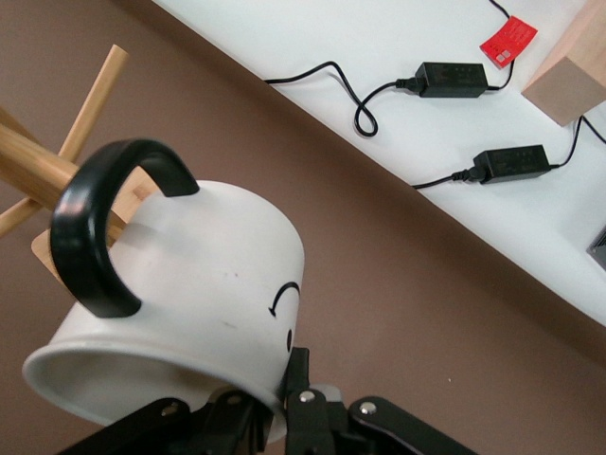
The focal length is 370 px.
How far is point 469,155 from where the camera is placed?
1.874ft

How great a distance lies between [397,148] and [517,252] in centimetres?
23.7

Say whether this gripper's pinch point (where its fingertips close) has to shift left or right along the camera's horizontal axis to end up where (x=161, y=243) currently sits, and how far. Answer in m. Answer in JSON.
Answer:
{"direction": "left", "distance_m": 0.039}

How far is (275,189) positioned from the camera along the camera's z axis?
1.602 ft

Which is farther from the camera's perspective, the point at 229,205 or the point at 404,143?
the point at 404,143

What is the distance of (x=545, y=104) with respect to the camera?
60.8 centimetres

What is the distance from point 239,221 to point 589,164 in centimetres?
69.5

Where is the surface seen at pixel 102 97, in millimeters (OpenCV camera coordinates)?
(-125, -83, 224)

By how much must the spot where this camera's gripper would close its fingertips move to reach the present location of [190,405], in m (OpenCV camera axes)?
(-0.043, 0.019, 0.006)

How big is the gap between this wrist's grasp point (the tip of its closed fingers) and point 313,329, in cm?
29.4

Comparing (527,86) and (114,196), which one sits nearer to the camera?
(114,196)

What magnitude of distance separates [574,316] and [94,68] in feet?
2.467

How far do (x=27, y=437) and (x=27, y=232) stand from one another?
0.216 metres

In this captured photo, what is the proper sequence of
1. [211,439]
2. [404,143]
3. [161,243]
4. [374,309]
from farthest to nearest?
[404,143] > [374,309] > [161,243] > [211,439]

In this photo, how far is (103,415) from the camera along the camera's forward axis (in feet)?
0.500

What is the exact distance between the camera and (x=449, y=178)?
0.538 m

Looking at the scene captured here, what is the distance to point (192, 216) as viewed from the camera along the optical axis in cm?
13.5

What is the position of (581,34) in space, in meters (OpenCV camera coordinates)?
(0.417, -0.298, 0.552)

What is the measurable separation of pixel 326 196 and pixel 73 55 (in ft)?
1.264

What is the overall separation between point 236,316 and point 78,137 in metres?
0.183

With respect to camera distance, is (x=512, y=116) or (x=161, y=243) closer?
(x=161, y=243)

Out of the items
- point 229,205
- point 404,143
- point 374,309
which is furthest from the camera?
point 404,143

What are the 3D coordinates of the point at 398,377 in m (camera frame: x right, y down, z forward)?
(0.115, 0.182, 0.456)

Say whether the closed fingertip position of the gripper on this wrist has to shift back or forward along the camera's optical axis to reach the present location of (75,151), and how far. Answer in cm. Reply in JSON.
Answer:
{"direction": "forward", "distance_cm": 6.3}

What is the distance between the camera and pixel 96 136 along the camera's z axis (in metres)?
0.461

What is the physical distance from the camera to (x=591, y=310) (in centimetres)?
54.0

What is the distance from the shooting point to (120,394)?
0.507 ft
